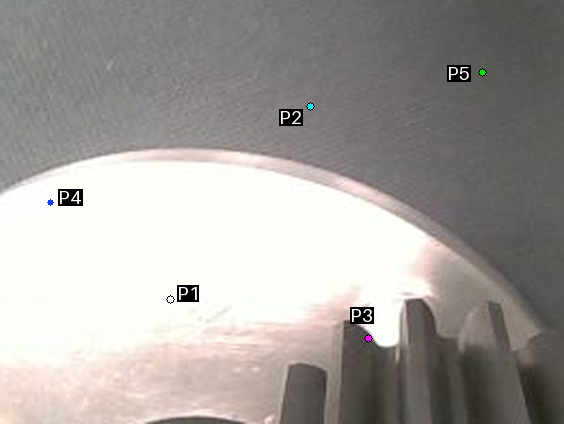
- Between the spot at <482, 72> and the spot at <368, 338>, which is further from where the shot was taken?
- The spot at <482, 72>, I'd say.
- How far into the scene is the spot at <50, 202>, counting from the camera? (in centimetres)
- It's about 12.7 centimetres away.
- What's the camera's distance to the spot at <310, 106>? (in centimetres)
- Its depth is about 12.5 centimetres.
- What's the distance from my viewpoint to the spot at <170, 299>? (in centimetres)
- Roughly 12.9 centimetres.
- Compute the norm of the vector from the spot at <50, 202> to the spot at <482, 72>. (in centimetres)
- Just about 6.5 centimetres.
